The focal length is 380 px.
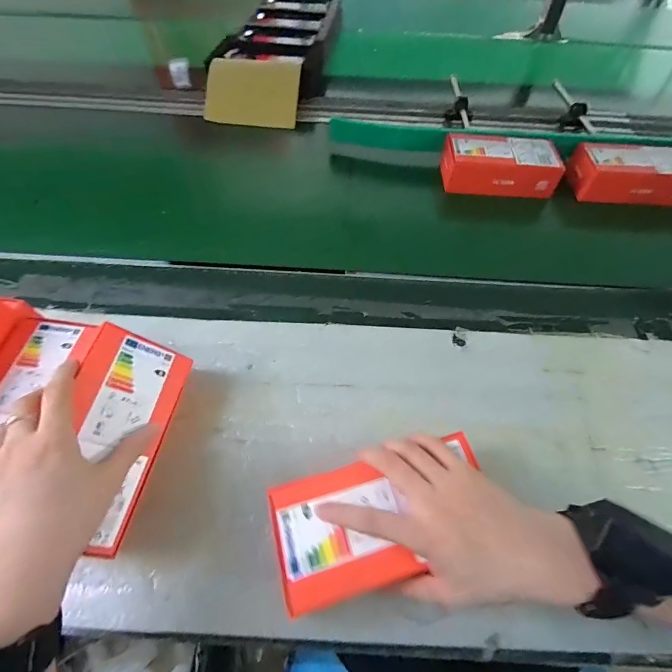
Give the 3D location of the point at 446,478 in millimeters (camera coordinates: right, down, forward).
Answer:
(89, 113, 306)

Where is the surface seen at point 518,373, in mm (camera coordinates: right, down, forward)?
(214, 42, 440)

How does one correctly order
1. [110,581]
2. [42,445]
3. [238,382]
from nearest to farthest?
[42,445], [110,581], [238,382]

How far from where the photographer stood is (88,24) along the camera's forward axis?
156.7cm

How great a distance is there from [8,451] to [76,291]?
0.931 feet

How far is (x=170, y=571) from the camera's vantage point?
35.3cm

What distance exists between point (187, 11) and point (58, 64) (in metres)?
0.623

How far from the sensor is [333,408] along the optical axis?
42.5 cm

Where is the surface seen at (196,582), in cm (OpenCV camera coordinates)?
(-12.1, 21.4, 34.8)

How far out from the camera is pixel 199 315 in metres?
0.488

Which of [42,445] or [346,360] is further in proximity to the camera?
[346,360]

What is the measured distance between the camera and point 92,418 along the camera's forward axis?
0.330 meters

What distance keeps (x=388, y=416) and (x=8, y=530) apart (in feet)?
1.025

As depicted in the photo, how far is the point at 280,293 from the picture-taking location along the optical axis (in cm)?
49.9

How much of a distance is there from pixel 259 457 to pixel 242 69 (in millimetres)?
799

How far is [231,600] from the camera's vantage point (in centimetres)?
34.0

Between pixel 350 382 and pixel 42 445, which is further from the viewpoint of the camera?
pixel 350 382

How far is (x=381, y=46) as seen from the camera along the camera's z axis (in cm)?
125.1

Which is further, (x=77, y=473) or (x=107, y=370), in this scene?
(x=107, y=370)

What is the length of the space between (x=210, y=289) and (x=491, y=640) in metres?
0.466

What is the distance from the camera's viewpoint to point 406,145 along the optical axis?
69.5 centimetres

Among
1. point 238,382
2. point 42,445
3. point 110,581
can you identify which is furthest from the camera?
point 238,382

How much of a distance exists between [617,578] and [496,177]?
55.7 cm
